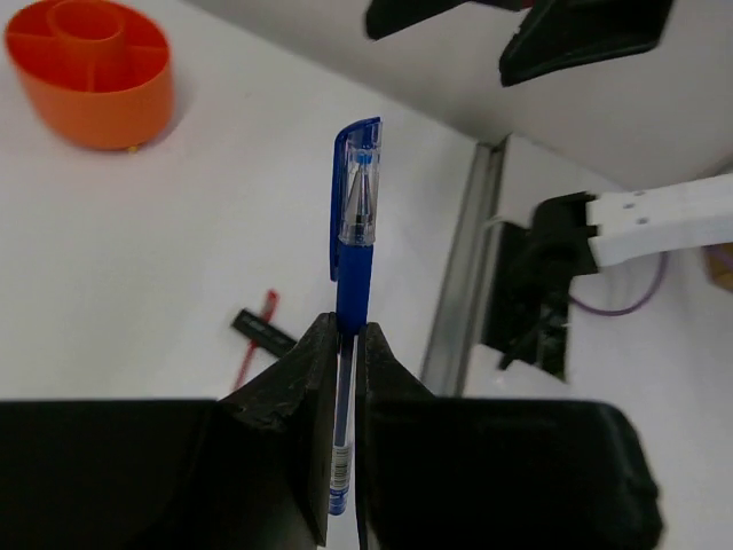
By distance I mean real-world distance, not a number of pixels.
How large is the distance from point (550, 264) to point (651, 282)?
1.015ft

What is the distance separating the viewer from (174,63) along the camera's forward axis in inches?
23.65

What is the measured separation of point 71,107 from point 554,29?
0.449 meters

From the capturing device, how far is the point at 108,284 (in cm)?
43.7

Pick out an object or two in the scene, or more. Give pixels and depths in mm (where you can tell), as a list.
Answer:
- small white sticker (336, 468)
- blue pen (353, 246): 133 mm

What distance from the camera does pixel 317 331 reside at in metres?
0.129

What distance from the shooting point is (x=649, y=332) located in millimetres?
627

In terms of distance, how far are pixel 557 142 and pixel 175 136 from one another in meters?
0.576

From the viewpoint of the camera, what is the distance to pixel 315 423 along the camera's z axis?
0.256 feet

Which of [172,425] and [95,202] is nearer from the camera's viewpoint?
[172,425]

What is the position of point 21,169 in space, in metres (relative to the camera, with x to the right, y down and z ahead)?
(-0.362, -0.116, 0.466)

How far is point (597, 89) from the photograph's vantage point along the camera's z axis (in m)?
0.641

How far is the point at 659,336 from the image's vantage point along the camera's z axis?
0.629m

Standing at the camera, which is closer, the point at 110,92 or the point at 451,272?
the point at 110,92

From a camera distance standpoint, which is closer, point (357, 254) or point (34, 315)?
point (357, 254)

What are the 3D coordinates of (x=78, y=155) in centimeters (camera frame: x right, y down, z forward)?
(-31.9, -13.7, 49.3)

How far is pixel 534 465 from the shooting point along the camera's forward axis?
0.102ft

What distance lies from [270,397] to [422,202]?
21.92 inches
